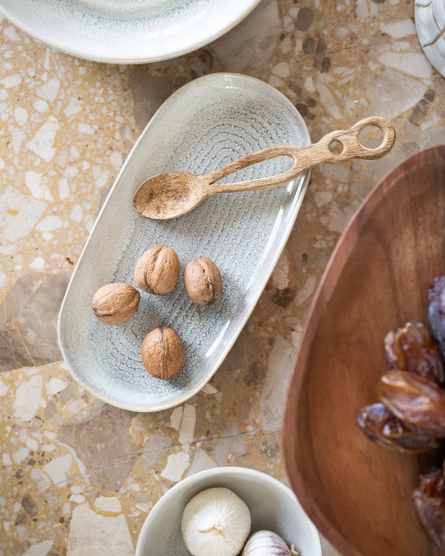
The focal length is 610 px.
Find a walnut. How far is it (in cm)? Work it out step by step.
Pixel: (162, 352)
Opposite edges: (162, 326), (162, 379)
Span in the image = 379 - 326 = 53 px
True span: about 4.0 cm
Distance = focal length * true span / span in the image = 610 * 4.0 / 53 = 46.0 cm
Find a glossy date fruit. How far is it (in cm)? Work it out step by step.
Pixel: (392, 431)
Opposite edges: (358, 413), (432, 449)
Span in the image = sqrt((432 - 358)^2 + (449 - 413)^2) = 82 px
True span: about 4.3 cm
Distance = focal length * true span / span in the image = 610 * 4.3 / 82 = 32.0 cm
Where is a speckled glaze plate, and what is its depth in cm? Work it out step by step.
Pixel: (199, 231)
Opposite edges: (108, 401), (261, 81)
Span in the image = sqrt((261 - 108)^2 + (401 - 81)^2) = 355 px
True span: about 28.3 cm
Distance = focal length * true span / span in the image = 610 * 28.3 / 355 = 48.6 cm
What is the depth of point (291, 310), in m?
0.496
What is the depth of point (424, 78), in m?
0.493
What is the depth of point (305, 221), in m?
0.498
